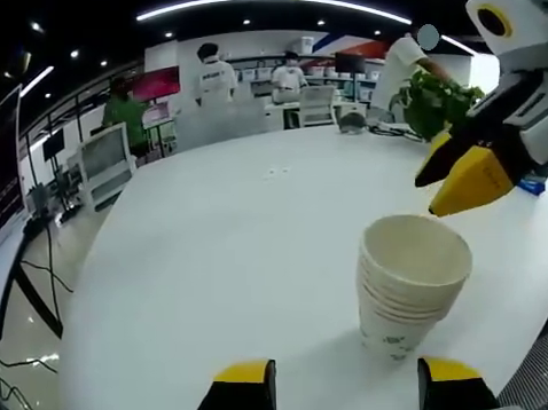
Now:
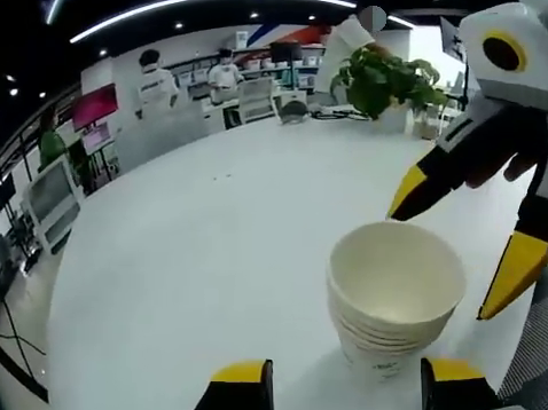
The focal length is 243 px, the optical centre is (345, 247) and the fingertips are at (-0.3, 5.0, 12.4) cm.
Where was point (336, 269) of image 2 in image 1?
[369, 241]
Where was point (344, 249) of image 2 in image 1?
[379, 229]
